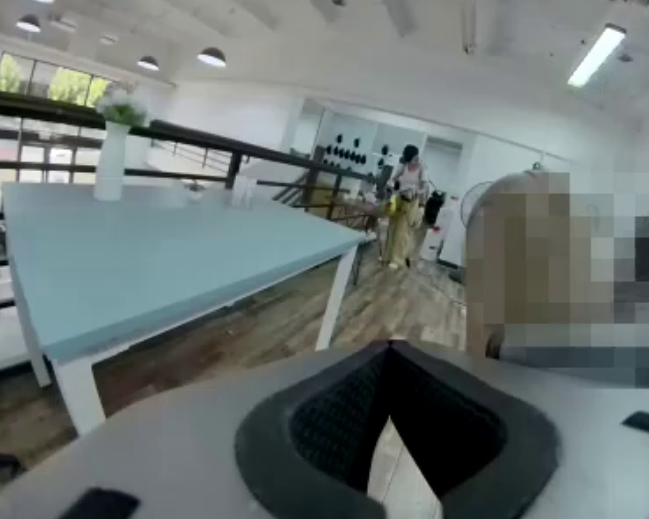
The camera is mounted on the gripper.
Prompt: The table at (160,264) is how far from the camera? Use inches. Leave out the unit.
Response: 21.1

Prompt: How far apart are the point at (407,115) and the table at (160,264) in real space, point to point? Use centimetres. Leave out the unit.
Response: 423.4

